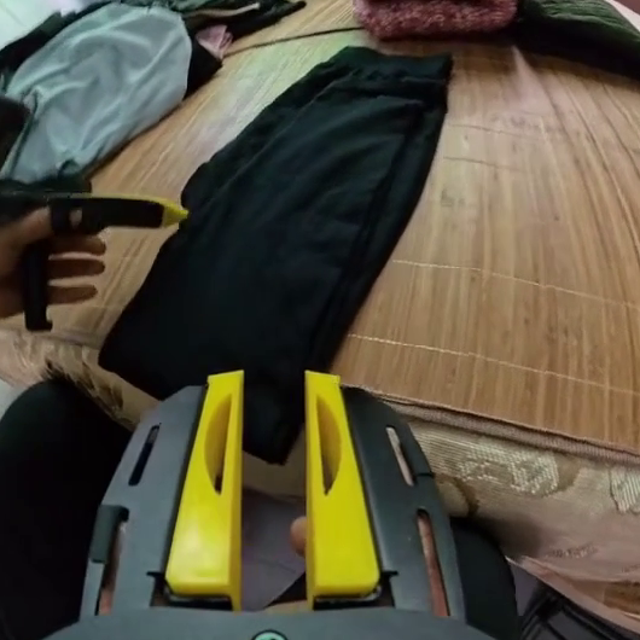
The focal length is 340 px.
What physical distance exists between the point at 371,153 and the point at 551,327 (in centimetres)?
21.8

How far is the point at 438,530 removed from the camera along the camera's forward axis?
6.5cm

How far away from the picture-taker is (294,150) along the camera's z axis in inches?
13.06

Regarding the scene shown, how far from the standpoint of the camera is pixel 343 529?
62 millimetres

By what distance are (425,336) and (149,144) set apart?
1.859ft

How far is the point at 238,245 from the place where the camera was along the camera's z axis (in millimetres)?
279

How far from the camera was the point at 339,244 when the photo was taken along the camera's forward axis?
0.834 ft

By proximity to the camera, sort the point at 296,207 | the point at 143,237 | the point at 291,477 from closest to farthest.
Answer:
the point at 291,477, the point at 296,207, the point at 143,237

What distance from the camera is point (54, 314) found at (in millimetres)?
339

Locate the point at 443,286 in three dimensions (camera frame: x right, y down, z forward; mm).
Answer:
(86, -25, 231)

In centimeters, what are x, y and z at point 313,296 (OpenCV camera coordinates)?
(-0.4, -1.6, 23.3)

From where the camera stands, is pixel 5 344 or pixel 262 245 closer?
pixel 262 245

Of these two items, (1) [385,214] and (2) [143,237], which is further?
(2) [143,237]

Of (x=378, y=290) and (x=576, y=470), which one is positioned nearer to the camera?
(x=576, y=470)

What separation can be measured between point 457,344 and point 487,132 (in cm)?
25.9

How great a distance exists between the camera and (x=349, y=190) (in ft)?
0.941

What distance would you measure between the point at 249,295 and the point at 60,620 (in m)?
0.373

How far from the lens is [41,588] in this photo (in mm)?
180

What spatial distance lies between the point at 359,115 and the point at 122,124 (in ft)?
1.570

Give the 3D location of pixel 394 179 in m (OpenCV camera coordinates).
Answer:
(0.066, -0.124, 0.287)

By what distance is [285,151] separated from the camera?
334 millimetres

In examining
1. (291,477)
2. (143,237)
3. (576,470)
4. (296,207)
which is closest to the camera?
(576,470)

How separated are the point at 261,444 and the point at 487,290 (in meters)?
0.182
